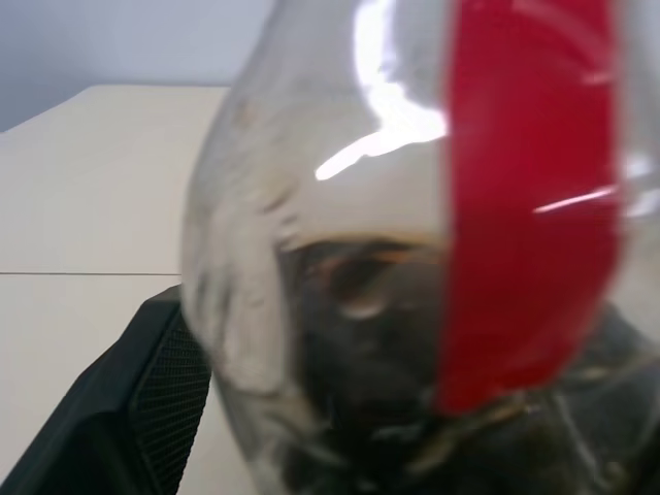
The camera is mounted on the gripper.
[request] Camera-to-spot at [408, 321] range in inches?
[reply] 3.4in.
[request] How much distance separates the camera from the spot at [88, 369] in inches?
[reply] 2.6in.
[request] Looking at this photo, what's the depth of the spot at [490, 357] in inches?
[reply] 3.1in.
